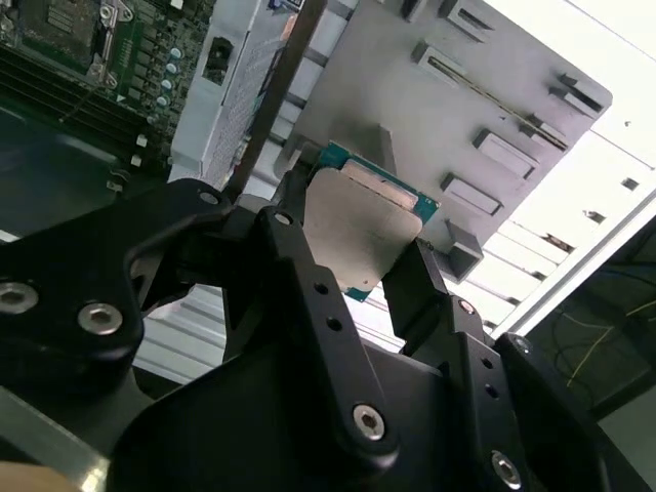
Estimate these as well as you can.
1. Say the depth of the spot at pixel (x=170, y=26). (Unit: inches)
12.3 inches.
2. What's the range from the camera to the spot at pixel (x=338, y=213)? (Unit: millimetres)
145 millimetres.
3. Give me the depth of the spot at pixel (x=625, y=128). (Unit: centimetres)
34.6 centimetres.
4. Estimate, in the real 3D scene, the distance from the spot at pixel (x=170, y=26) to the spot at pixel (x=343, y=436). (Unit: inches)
13.5 inches.
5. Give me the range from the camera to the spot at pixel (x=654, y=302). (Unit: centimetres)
136.2 centimetres.
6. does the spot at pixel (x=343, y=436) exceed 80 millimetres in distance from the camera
Nope.
